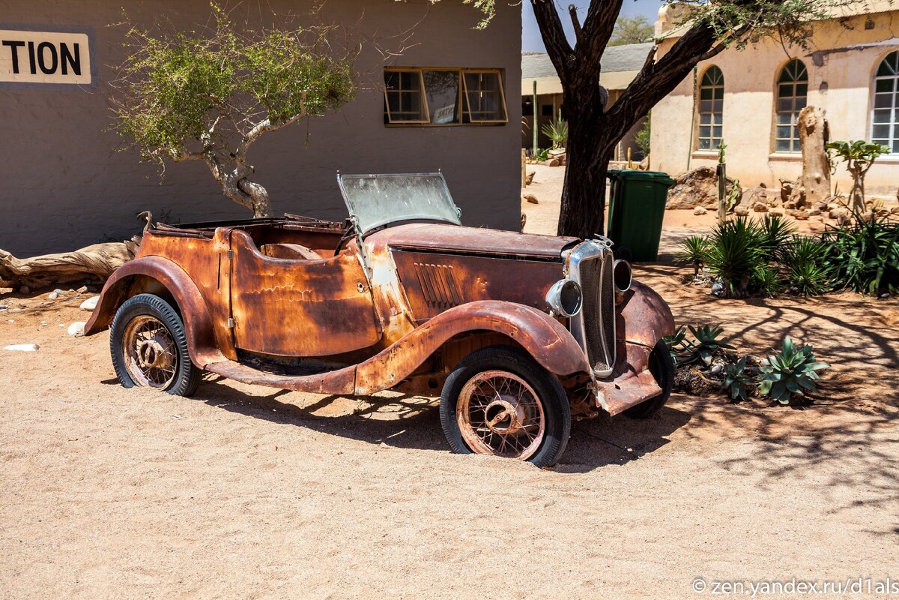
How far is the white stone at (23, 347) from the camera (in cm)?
699.2
